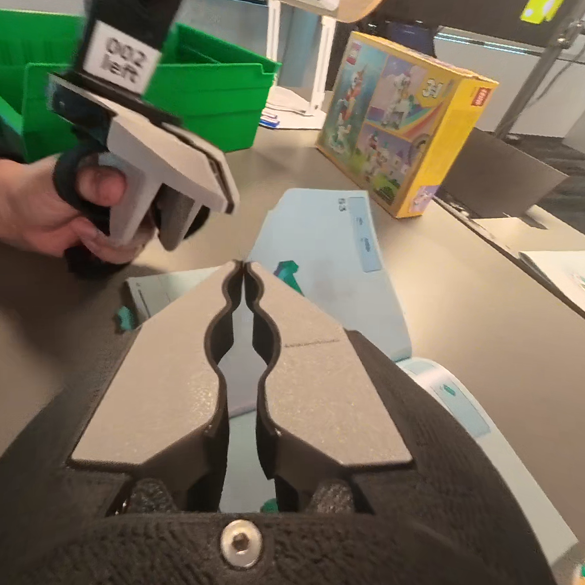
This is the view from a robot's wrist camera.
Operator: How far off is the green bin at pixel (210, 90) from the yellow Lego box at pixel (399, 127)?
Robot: 8.1 inches
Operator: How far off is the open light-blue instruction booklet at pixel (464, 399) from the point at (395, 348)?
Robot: 1.9 inches
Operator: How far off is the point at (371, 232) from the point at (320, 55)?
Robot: 18.9 inches
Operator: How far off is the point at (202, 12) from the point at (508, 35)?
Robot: 71.3 inches
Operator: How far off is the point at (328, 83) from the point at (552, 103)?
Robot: 141.2 inches
